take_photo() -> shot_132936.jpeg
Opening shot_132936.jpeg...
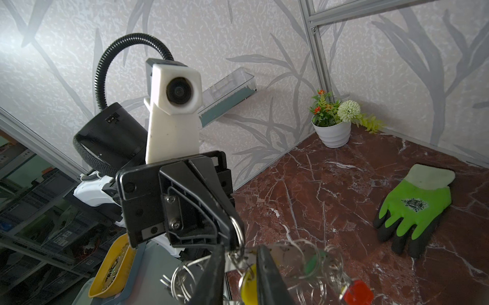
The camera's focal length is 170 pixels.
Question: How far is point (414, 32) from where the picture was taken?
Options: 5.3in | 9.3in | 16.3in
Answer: 16.3in

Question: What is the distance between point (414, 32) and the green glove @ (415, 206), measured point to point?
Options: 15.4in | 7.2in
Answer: 15.4in

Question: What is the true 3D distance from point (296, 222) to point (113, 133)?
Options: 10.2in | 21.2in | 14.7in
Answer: 21.2in

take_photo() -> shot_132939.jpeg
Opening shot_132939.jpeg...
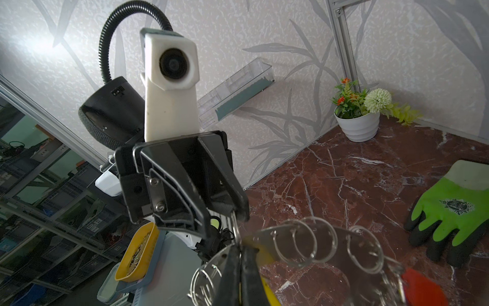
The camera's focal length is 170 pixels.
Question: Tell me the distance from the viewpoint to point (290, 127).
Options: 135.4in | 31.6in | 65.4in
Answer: 31.6in

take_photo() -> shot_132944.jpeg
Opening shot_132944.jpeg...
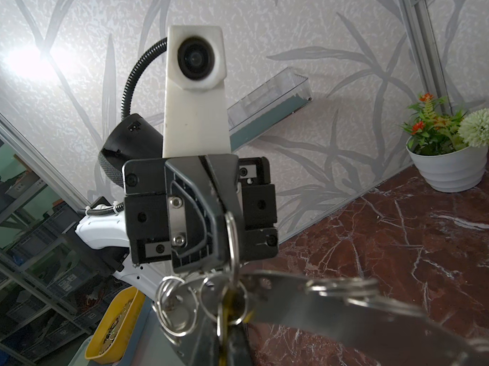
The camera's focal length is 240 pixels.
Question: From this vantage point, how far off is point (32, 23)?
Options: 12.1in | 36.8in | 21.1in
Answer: 21.1in

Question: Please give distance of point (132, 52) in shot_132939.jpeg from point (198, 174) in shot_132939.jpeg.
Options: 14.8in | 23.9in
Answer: 23.9in

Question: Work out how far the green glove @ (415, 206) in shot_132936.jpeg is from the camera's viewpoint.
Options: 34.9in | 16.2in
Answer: 16.2in

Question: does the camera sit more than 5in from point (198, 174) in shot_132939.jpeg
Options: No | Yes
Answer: Yes

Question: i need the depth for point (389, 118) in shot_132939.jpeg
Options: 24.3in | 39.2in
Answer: 24.3in

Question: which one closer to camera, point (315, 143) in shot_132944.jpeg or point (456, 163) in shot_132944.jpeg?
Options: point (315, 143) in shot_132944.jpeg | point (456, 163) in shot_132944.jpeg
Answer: point (456, 163) in shot_132944.jpeg

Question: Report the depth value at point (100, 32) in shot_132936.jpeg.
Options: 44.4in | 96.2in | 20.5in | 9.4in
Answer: 20.5in

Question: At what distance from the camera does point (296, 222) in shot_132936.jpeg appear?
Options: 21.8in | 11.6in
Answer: 21.8in

